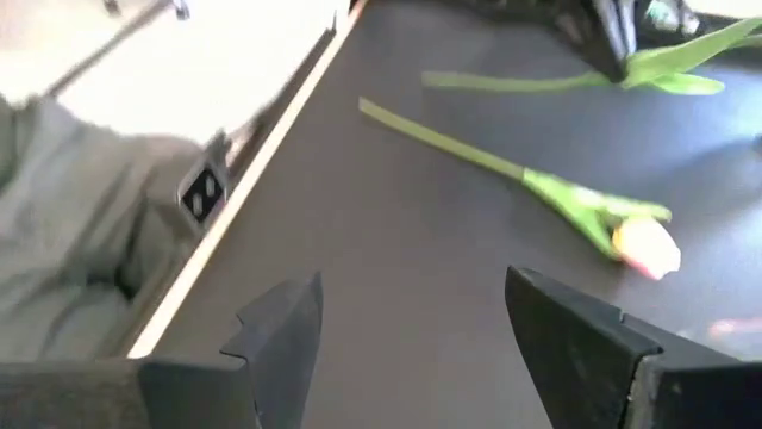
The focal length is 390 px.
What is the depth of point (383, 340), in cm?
26.5
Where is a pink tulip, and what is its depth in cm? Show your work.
Pixel: (641, 240)
Edge pixels: (625, 220), (667, 273)
Size in pixels = √((667 − 625)² + (273 − 220)²) = 68 px
Physical size ≈ 4.9 cm
Distance from the camera = focal length × physical size / size in pixels = 390 × 4.9 / 68 = 28.1 cm
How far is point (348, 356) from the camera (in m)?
0.257
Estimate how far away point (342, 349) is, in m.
0.260
